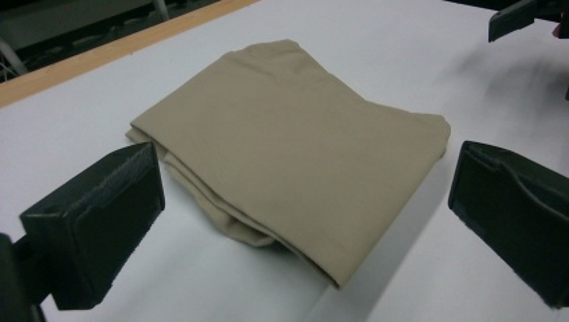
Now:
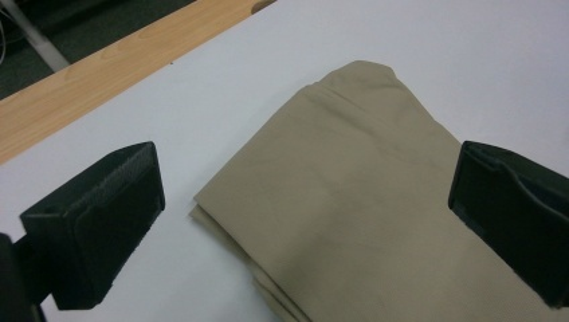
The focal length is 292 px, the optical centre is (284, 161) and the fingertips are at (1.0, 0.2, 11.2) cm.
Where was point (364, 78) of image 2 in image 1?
[274, 47]
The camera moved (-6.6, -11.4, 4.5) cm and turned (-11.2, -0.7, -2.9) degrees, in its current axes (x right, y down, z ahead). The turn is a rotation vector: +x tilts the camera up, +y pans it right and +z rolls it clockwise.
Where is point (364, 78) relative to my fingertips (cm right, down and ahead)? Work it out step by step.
Same point in image 1: (274, 47)
Lens distortion: small
With the camera's turn undone = (274, 47) rotated by (11.2, 0.7, 2.9) degrees = (285, -25)
Disparity in y = -25 − 78 = -103 px
Pixels from centre = -25 − 161 = -186 px
Depth = (focal length × move down − pixels from centre × move ahead) ÷ disparity = (292 × (-11.4) − (-186) × 4.5) ÷ (-103) = (-3328.8 − (-837)) ÷ (-103) = -2491.8 ÷ (-103) = 24.2 cm
Right of the camera = (x − centre x) × depth ÷ focal length = (364 − 284) × 24.2 ÷ 292 = 6.6 cm
Down from the camera = (y − centre y) × depth ÷ focal length = (78 − 161) × 24.2 ÷ 292 = -6.9 cm
Offset = (right, down, depth) − fingertips = (6.6, -6.9, 24.2) − (1.0, 0.2, 11.2) = (5.6, -7.1, 13.0) cm
Would the fingertips close on that exact spot? no
